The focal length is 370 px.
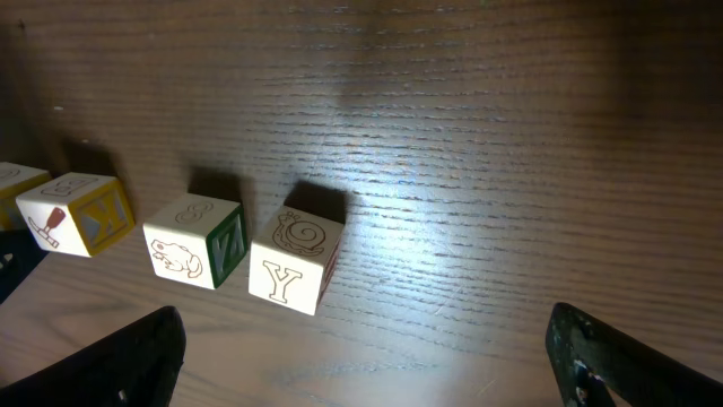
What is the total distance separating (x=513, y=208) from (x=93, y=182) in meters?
0.19

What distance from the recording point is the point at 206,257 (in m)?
0.15

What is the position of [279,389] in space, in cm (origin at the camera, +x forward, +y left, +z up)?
(23.8, 5.1, -12.2)

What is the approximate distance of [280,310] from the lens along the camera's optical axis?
200 mm

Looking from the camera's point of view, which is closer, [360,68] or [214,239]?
[360,68]

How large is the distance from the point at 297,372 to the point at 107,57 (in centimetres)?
19.2

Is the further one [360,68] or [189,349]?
[189,349]

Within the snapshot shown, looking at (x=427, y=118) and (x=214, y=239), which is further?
(x=214, y=239)

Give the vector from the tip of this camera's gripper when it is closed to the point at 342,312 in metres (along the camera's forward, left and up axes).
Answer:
(0.094, 0.008, -0.022)

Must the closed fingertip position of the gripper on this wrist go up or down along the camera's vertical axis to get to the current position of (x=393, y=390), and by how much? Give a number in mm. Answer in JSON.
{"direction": "down", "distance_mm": 73}

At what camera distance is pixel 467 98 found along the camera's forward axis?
125 millimetres

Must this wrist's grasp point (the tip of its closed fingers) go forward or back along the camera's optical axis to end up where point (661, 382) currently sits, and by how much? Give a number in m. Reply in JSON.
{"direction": "back", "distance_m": 0.034}

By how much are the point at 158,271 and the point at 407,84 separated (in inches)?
5.25

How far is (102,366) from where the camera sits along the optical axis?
66mm

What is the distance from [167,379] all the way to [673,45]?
163mm

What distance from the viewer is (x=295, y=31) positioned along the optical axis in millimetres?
128

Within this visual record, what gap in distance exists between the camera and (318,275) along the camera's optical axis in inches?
5.49

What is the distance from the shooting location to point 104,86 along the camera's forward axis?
6.23 inches

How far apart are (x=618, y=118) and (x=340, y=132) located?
9.4cm

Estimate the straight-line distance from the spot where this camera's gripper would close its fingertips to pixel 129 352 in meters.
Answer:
0.05

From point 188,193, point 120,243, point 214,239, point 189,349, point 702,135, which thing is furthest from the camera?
point 189,349

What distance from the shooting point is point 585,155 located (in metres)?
0.12

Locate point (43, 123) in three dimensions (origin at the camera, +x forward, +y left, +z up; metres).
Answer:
(0.177, 0.154, 0.038)

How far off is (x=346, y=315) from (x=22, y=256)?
163mm

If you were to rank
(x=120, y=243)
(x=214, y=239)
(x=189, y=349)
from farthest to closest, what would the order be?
(x=189, y=349), (x=120, y=243), (x=214, y=239)

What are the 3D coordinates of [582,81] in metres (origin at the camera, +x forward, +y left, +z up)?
(0.114, -0.070, 0.038)

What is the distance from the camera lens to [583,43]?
109mm
